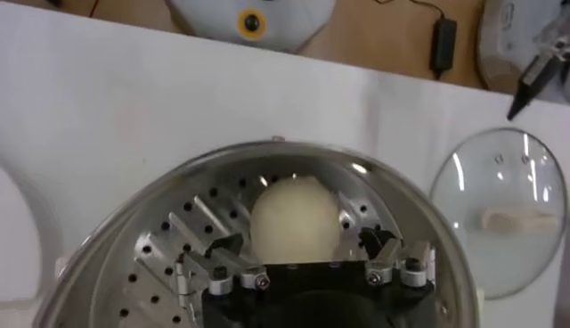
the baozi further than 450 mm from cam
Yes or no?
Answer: No
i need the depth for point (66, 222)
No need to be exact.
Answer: Approx. 349 mm
